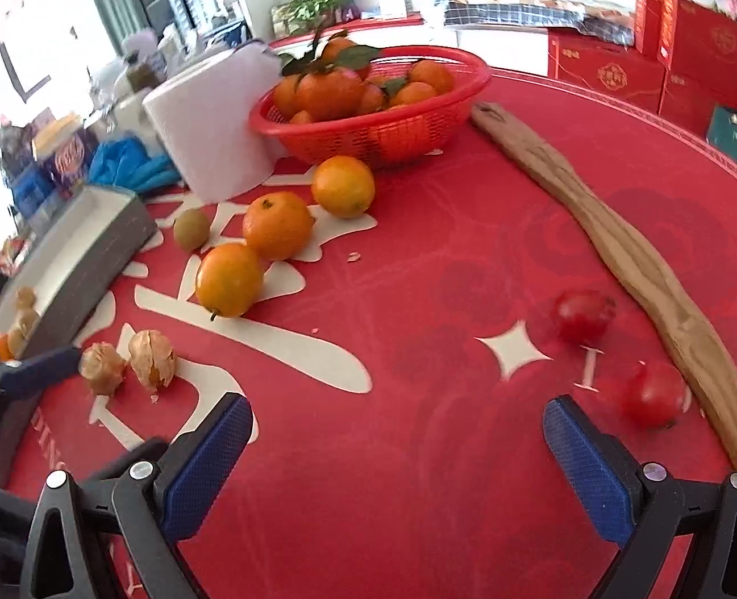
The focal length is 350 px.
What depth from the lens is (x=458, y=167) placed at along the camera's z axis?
0.671ft

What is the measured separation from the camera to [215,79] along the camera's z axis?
0.181 m

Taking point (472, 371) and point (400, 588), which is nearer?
point (400, 588)

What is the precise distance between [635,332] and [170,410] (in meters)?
0.215

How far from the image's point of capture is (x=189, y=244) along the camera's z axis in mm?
206

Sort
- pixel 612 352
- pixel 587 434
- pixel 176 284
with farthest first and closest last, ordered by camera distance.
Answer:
pixel 176 284
pixel 612 352
pixel 587 434

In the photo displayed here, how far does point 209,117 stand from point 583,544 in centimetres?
29.3

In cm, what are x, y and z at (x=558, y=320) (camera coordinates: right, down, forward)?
(7.1, 0.8, 11.9)

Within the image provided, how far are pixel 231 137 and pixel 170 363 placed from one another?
0.508ft

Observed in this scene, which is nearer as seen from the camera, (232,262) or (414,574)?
(414,574)

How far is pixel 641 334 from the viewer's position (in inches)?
4.54

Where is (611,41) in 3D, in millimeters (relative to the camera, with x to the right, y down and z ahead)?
(890, -980, 809)

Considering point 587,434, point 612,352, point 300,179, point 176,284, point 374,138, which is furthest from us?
point 300,179

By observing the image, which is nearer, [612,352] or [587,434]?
[587,434]

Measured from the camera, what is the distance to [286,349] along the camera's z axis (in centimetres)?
15.3

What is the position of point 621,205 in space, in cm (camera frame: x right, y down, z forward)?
(14.5, -5.5, 15.9)

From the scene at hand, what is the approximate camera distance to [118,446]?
140mm

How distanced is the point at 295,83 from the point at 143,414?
23.2 cm

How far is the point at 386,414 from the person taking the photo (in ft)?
0.413

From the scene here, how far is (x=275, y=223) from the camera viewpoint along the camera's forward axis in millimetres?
166

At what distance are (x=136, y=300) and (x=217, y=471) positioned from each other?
172mm

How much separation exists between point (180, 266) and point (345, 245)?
11.7cm

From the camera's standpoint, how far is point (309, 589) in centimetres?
9.1
